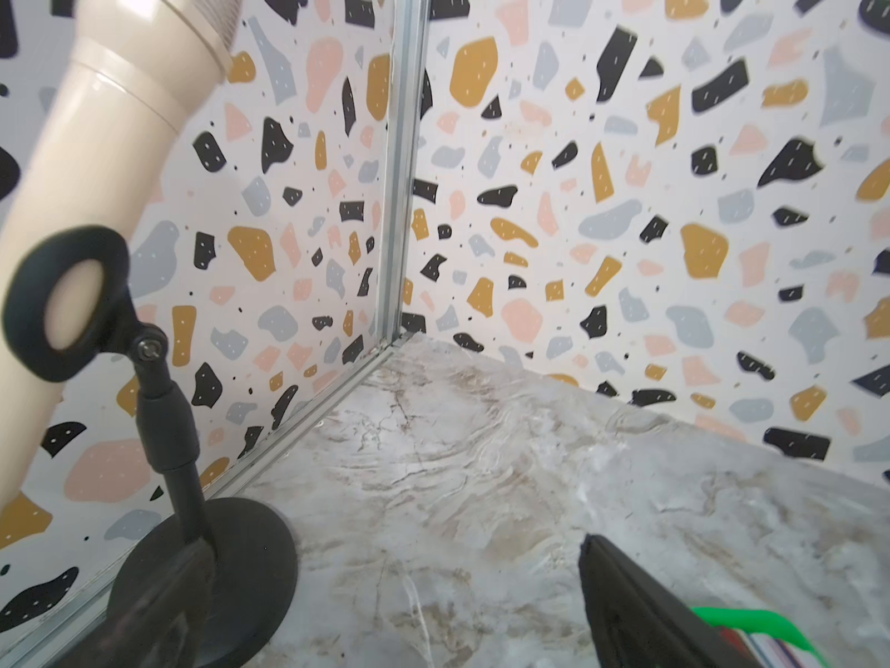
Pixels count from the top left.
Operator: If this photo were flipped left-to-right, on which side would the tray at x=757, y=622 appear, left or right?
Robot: left
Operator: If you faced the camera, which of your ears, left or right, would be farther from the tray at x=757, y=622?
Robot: right
